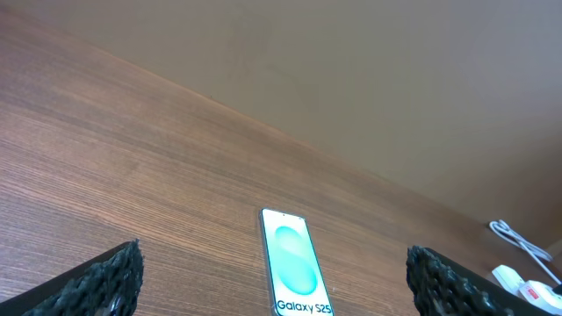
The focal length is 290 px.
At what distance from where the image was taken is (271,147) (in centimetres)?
55.5

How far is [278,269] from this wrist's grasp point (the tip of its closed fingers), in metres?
0.235

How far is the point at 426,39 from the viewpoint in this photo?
543 mm

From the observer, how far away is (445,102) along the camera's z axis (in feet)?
2.006

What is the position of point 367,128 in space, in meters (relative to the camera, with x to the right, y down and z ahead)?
(0.192, -0.068, 0.639)

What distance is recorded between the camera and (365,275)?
1.262 feet

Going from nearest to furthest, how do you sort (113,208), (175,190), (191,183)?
(113,208), (175,190), (191,183)

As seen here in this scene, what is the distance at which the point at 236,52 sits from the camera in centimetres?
54.6

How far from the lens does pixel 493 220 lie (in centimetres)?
80.7

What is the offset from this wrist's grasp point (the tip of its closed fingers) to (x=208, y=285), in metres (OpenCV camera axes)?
(-0.067, 0.084, 0.169)

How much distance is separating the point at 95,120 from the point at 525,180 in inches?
37.69

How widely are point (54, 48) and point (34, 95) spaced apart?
0.528 feet

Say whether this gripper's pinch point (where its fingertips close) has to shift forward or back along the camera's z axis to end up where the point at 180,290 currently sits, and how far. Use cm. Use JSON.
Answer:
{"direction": "forward", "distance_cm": 15.3}

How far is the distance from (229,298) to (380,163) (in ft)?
1.734

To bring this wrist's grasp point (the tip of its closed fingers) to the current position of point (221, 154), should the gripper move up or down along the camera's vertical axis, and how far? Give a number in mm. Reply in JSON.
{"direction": "up", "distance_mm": 42}

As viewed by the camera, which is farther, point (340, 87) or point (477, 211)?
point (477, 211)

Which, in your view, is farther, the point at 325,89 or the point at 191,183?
the point at 325,89

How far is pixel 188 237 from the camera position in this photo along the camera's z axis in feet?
0.972

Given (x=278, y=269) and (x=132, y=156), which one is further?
(x=132, y=156)

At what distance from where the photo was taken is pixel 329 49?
548 mm

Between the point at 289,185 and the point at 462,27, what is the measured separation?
0.445 meters

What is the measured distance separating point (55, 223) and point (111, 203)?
1.95 inches

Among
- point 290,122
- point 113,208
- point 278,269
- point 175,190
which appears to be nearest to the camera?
point 113,208

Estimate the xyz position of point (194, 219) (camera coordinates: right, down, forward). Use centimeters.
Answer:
(-9.8, 6.8, 32.0)

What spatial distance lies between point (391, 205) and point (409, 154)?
15.5 cm

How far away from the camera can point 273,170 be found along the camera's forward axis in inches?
19.17

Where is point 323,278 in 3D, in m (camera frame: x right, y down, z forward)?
(0.050, 0.144, 0.341)
